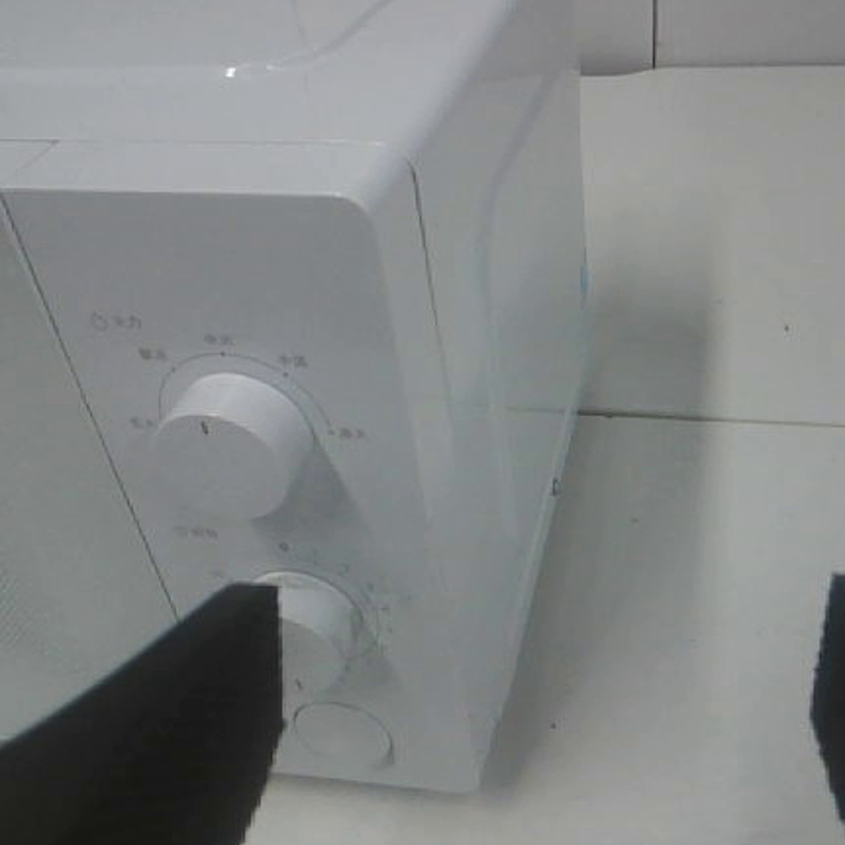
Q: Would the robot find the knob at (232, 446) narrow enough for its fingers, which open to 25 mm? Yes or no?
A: No
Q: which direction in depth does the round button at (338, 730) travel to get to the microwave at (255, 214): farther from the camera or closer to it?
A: Closer
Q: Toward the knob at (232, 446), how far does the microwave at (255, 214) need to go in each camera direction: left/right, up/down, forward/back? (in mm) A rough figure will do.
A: 12 mm left / 55 mm down / 19 mm forward
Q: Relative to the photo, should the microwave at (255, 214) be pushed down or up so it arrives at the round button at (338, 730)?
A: Down
